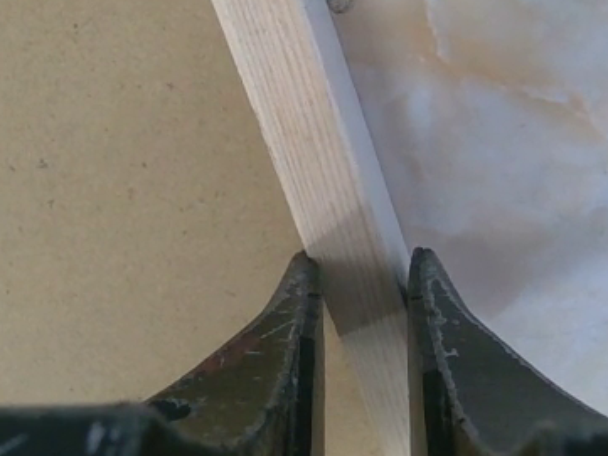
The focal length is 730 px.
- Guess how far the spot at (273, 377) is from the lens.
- Estimated at 8.6 centimetres.
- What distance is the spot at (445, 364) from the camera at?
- It's roughly 8.7 centimetres from the lens.
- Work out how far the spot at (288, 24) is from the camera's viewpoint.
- Looks like 13.3 centimetres.
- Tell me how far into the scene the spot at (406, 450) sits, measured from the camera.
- Its depth is about 17.2 centimetres.
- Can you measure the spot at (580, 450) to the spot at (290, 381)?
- Looks like 5.7 centimetres.
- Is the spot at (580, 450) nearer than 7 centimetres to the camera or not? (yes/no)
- Yes.
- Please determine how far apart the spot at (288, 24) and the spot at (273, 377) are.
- approx 7.2 centimetres
